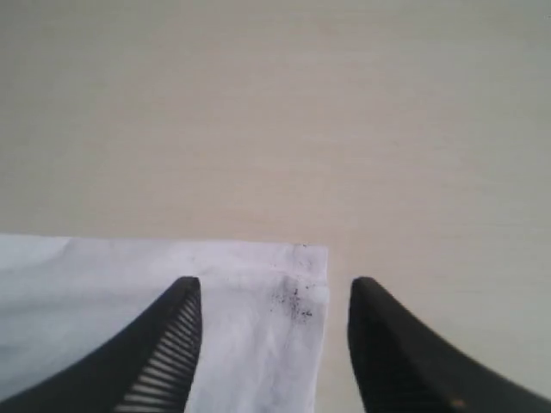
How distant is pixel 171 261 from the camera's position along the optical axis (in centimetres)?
25.9

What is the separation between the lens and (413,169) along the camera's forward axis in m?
0.29

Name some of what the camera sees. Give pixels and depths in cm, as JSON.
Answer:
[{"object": "shirt", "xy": [257, 310], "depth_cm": 24.0}]

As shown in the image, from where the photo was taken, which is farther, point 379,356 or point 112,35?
point 112,35

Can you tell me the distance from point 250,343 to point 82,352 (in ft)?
0.30

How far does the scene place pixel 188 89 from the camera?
34.7 centimetres

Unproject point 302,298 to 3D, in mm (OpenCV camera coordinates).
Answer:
(16, 62, 242)

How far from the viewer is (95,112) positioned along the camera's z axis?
0.34m

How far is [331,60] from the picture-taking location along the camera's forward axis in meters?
0.36

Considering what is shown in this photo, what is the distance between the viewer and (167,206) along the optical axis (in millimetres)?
283

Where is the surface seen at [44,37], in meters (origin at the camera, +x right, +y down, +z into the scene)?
(-0.210, -0.139, 0.391)

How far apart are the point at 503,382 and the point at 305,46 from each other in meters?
0.34

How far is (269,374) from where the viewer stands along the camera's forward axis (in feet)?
0.73

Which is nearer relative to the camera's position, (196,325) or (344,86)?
(196,325)

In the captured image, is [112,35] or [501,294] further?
[112,35]

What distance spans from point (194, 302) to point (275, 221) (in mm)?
168

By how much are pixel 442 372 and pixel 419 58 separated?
332mm

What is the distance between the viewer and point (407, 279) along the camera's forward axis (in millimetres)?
248
